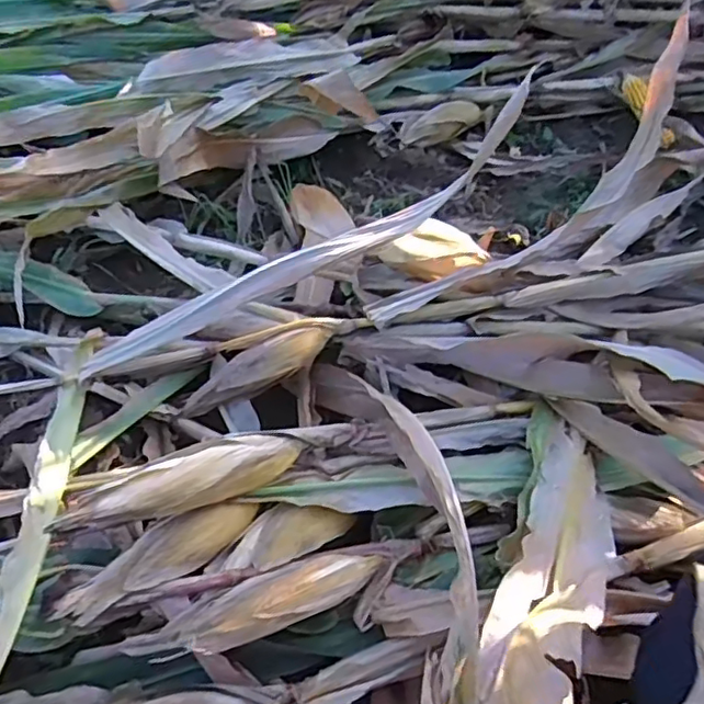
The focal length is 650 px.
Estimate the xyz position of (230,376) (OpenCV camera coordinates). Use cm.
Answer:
(-16.5, 3.4, 89.0)

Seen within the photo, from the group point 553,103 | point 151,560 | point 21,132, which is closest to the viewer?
point 151,560

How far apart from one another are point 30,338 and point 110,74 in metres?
0.712

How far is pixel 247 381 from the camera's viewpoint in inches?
35.06

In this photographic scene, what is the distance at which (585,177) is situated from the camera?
1302 mm

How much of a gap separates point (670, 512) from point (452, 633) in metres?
0.306

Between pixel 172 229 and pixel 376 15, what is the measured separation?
2.661ft

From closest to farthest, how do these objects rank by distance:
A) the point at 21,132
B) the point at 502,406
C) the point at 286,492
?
the point at 286,492, the point at 502,406, the point at 21,132

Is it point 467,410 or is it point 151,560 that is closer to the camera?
point 151,560

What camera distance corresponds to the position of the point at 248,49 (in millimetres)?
1212

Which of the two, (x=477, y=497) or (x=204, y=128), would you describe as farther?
(x=204, y=128)

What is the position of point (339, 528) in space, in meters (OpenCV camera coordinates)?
(-0.014, 0.202, 0.751)

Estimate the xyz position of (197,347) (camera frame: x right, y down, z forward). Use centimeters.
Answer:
(-21.7, -0.7, 91.9)

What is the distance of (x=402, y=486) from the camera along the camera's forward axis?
0.772 meters

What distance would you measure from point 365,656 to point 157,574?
23.8 cm

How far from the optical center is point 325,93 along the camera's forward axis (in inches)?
38.21

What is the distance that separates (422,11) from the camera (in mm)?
1483

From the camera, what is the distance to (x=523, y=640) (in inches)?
18.24

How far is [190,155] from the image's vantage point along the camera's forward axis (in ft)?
3.617

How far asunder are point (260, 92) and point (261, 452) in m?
0.750

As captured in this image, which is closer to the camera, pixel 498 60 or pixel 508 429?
pixel 508 429

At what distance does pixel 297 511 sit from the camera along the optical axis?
0.753 meters

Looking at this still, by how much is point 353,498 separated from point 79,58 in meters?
1.167
